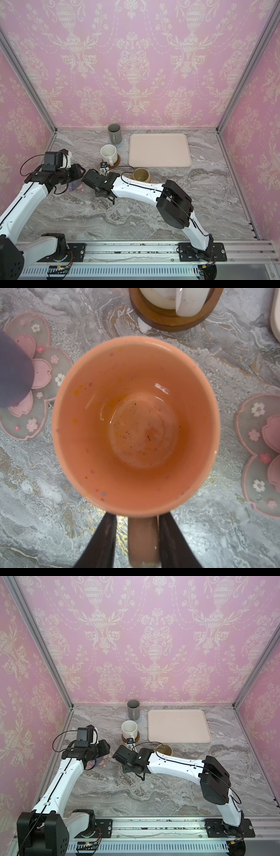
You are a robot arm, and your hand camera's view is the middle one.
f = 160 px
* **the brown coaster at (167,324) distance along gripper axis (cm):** 14.4
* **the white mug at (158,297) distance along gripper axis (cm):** 13.4
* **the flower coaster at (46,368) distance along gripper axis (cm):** 14.9
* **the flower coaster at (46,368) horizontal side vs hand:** left
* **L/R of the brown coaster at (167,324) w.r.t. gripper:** right
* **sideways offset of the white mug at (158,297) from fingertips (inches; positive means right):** +1.0
